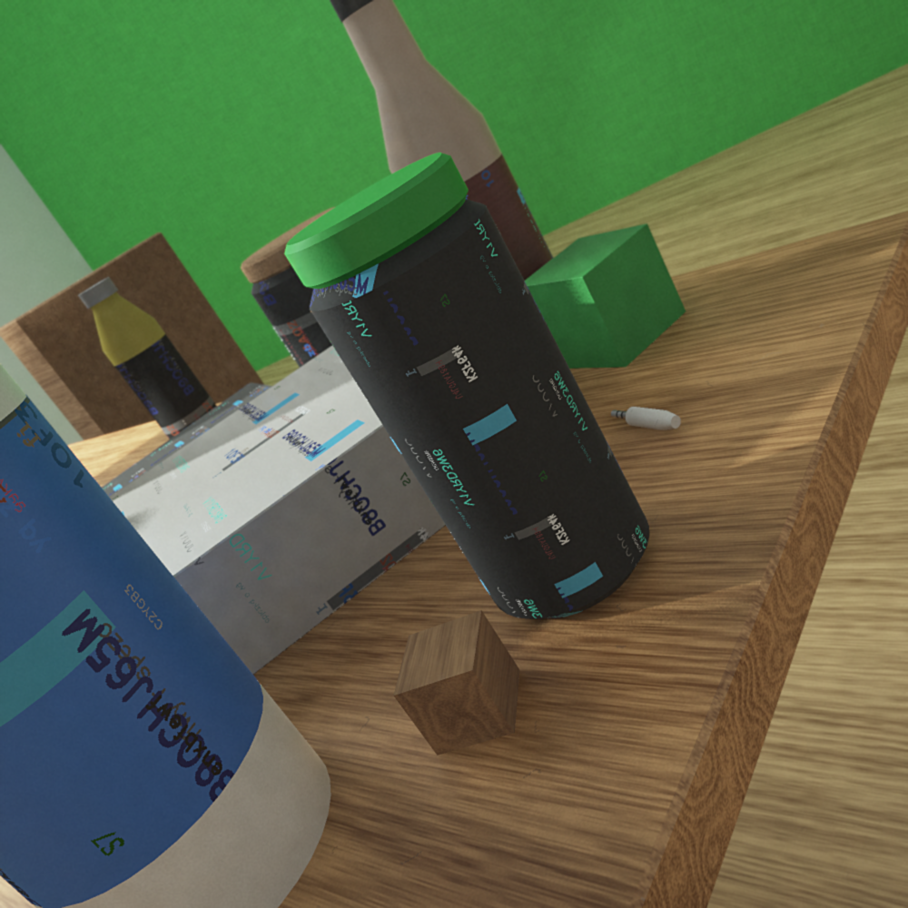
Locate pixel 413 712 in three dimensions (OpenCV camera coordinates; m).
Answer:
(-0.012, 0.079, 0.264)

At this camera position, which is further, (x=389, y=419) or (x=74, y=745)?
(x=389, y=419)

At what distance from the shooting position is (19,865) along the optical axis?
8.94 inches

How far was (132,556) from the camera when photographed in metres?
0.241

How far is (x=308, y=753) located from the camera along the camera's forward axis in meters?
0.283

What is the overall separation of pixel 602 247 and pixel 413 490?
0.559 feet

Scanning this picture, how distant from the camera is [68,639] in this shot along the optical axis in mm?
216

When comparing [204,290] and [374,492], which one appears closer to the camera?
[374,492]

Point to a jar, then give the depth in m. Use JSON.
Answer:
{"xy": [473, 389], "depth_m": 0.255}

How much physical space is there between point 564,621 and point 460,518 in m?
0.053

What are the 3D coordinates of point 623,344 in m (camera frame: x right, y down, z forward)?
(0.088, -0.057, 0.446)

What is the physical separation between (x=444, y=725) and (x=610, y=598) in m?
0.072

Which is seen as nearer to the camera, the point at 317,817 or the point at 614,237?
the point at 317,817

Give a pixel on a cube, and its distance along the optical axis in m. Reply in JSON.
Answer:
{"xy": [458, 684], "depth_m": 0.256}

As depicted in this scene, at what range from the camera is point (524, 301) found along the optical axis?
0.264 meters

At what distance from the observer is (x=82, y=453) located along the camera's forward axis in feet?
3.400

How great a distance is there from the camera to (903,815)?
0.912 m

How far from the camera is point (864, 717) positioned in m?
1.032

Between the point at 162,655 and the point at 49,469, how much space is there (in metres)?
0.058
